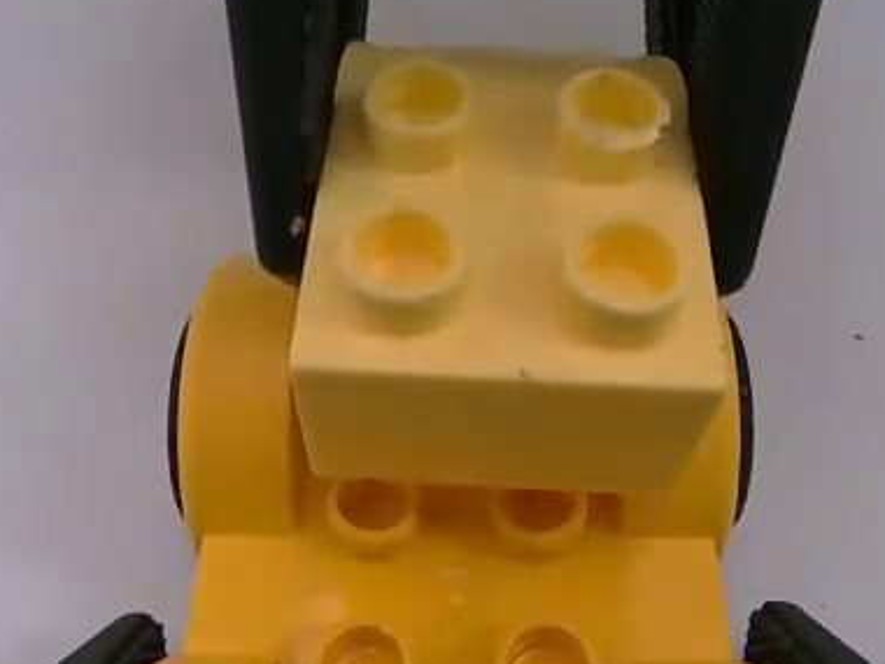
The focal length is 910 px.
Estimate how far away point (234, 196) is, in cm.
14.9
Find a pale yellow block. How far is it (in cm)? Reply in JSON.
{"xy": [513, 401], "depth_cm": 6.9}
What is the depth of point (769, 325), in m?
0.133
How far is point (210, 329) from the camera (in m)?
0.091
